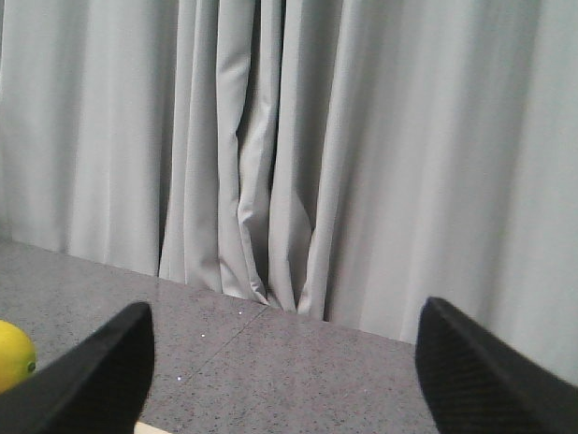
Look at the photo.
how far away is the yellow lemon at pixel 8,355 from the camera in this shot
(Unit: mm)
Approximately 382 mm.
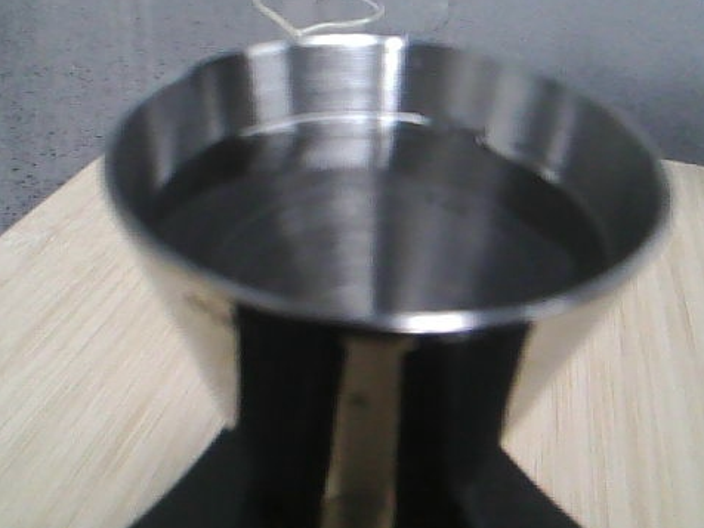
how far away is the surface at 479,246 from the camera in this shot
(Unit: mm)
Approximately 94 mm.
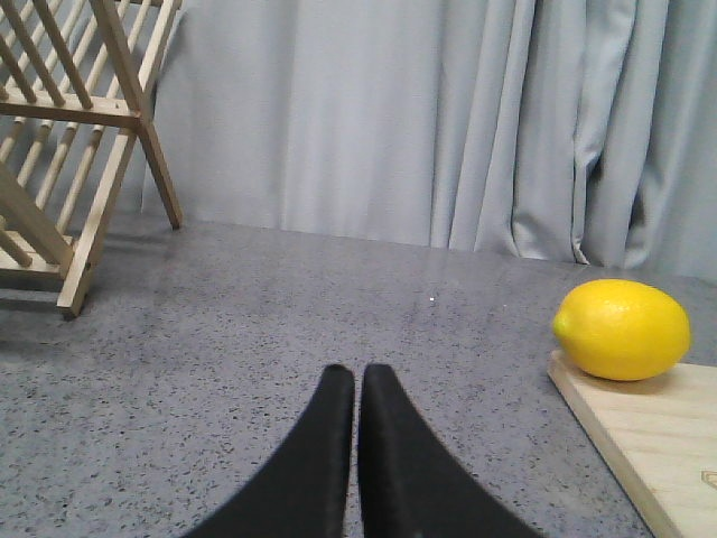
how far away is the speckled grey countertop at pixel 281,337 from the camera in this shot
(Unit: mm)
Approximately 411 mm.
